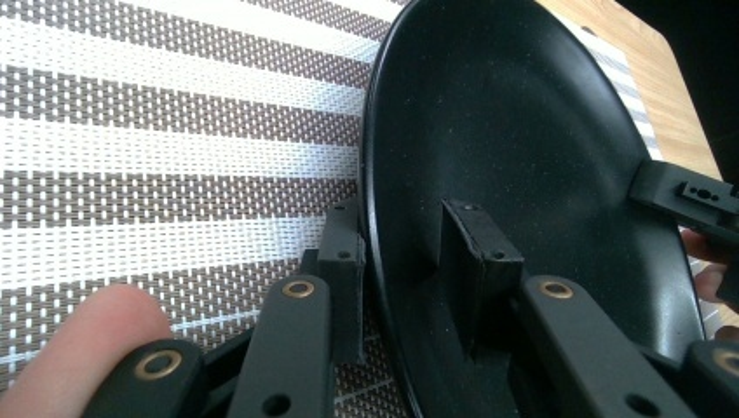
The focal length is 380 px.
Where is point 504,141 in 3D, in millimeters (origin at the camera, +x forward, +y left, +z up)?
(166, -59, 30)

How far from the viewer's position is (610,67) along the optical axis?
30.5cm

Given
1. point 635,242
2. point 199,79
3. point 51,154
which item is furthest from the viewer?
point 635,242

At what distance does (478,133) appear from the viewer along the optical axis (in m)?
0.15

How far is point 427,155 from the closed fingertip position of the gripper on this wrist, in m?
0.03

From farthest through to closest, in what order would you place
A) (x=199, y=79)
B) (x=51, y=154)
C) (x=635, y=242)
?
(x=635, y=242) > (x=199, y=79) > (x=51, y=154)

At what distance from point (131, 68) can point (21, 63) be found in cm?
2.0

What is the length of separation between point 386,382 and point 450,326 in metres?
0.02

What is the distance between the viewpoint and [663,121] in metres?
0.35

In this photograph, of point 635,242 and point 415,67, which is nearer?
point 415,67

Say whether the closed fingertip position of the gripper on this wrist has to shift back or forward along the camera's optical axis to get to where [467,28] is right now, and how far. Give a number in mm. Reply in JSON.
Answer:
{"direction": "forward", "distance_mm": 28}

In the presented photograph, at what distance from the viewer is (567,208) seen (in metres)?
0.18

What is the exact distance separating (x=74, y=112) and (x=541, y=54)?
18.1cm

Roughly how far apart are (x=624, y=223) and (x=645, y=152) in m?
0.04

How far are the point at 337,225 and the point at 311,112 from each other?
0.05 meters

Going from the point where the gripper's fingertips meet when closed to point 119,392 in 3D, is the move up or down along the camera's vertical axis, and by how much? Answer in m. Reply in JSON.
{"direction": "down", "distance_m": 0.017}

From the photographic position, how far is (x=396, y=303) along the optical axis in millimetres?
86

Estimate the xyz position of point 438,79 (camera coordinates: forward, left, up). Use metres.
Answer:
(0.131, -0.024, 0.045)

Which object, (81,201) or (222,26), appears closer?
(81,201)

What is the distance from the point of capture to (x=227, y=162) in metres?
0.10

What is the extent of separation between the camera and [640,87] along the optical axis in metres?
0.34

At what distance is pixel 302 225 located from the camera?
0.355 ft

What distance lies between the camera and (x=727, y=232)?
0.20 metres

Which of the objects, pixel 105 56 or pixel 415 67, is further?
pixel 415 67

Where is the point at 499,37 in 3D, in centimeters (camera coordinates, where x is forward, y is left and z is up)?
(16.1, -5.5, 7.4)

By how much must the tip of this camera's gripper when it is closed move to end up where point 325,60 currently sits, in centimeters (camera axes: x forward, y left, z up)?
(1.5, 2.5, 5.8)

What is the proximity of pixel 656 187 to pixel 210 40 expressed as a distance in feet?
0.71
